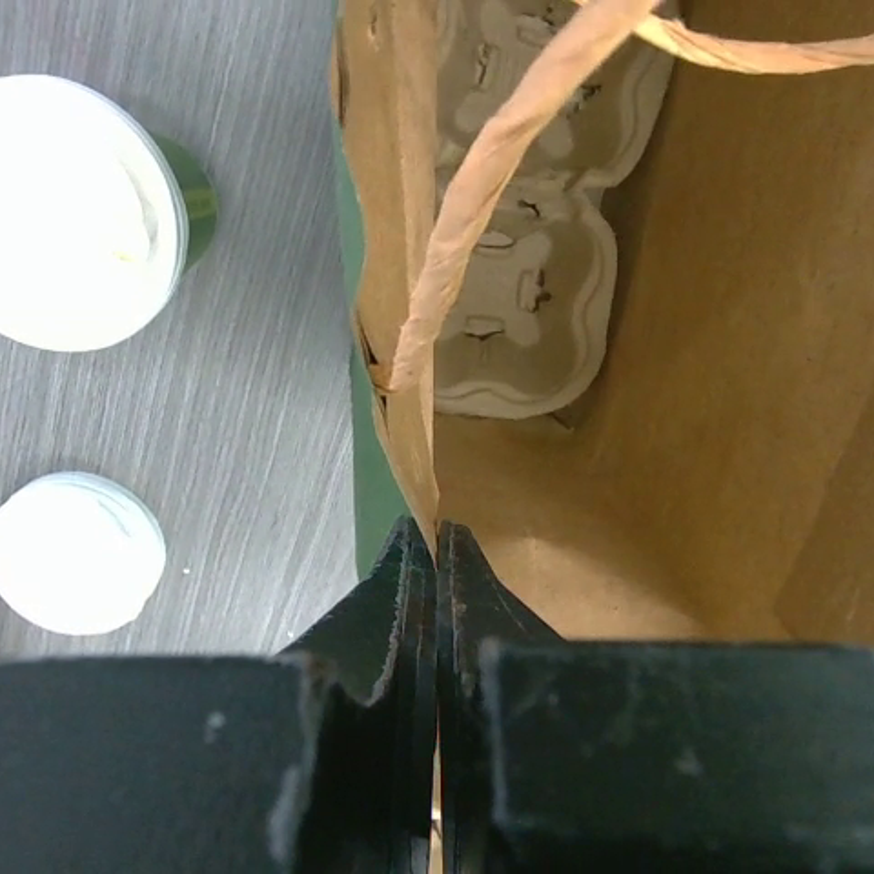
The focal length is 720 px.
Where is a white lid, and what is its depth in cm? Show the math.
Position in the image: (73, 554)
Edge pixels: (38, 623), (109, 481)
Span in the image = √((109 - 38)² + (623 - 481)²) = 159 px
Real span ≈ 8.9 cm
Distance from the camera = focal length · real span / span in the image = 720 · 8.9 / 159 = 40.3 cm
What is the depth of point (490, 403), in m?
0.34
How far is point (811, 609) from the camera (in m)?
0.17
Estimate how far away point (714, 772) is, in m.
0.03
